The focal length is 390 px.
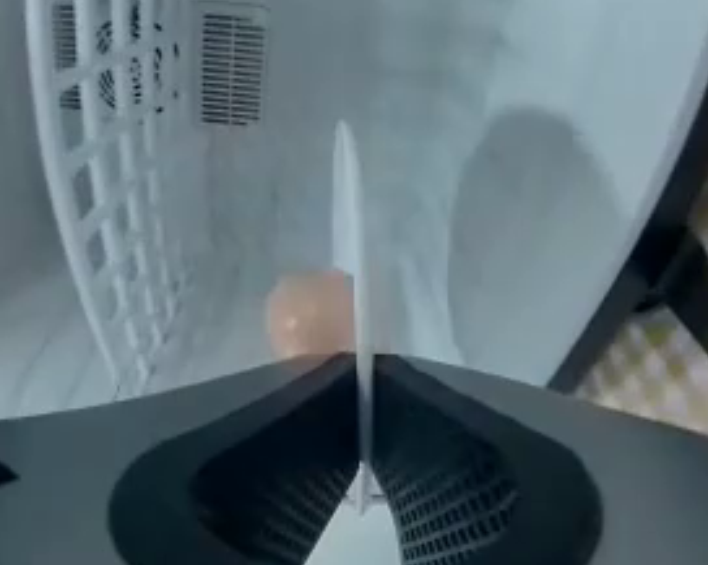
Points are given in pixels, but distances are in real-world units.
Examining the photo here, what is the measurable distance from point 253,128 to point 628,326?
29.8cm

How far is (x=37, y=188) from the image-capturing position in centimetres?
32.6

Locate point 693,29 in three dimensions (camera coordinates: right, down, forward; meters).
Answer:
(0.109, -0.072, 0.081)

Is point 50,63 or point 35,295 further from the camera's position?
point 35,295

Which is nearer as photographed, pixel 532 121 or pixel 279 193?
pixel 532 121

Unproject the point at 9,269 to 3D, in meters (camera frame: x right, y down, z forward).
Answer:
(-0.317, 0.007, 0.304)

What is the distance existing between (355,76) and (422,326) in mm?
200

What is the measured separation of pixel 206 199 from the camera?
34.2 cm

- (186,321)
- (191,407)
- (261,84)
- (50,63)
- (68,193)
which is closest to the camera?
(191,407)

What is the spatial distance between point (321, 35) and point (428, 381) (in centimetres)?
25.8

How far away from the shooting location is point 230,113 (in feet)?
0.951

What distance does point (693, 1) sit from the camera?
0.077m

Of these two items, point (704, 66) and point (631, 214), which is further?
point (631, 214)

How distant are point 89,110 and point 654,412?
301 millimetres

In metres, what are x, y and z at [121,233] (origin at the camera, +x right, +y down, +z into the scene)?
(-0.128, -0.022, 0.199)

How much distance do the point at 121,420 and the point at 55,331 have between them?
282 mm

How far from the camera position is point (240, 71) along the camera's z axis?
0.875 ft

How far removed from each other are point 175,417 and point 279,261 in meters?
0.315

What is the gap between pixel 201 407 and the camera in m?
0.082

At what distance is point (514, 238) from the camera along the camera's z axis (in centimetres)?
19.2

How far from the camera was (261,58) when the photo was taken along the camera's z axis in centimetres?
26.0

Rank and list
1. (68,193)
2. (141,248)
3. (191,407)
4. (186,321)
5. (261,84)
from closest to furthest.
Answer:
1. (191,407)
2. (68,193)
3. (141,248)
4. (261,84)
5. (186,321)

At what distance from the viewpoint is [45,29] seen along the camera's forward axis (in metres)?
0.098
